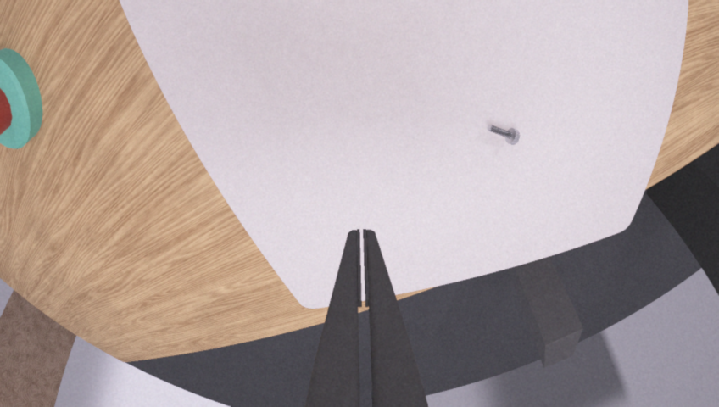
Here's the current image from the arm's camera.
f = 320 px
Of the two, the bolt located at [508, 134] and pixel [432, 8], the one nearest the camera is pixel [432, 8].
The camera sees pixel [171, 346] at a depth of 44.4 centimeters.
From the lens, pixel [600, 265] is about 198.6 centimeters away.
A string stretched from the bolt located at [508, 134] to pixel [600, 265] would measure 261.2 centimeters.
